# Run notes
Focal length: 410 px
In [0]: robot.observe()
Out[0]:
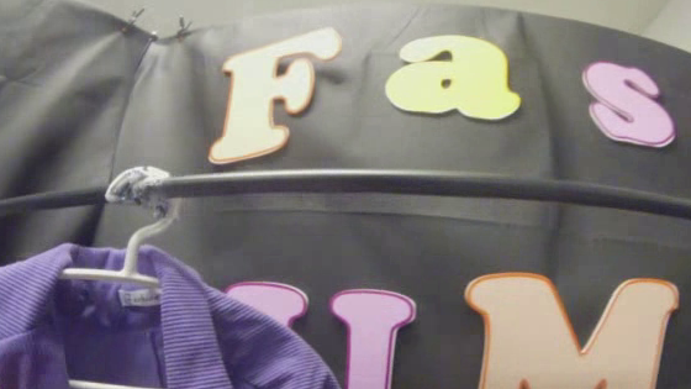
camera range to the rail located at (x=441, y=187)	25 cm
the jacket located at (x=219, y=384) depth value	24 cm
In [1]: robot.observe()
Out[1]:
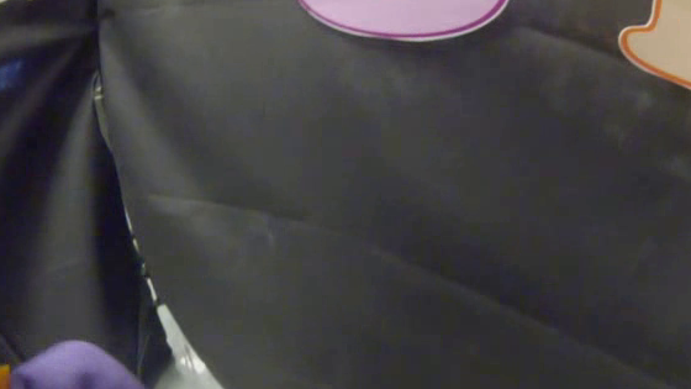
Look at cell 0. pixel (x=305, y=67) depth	79 cm
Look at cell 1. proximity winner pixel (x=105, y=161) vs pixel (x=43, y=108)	pixel (x=43, y=108)
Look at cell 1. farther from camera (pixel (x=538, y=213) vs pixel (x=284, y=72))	pixel (x=284, y=72)
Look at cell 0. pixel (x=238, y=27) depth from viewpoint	96 cm
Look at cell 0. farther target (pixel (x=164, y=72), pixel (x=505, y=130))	pixel (x=164, y=72)
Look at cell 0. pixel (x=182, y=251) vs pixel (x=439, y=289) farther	pixel (x=182, y=251)
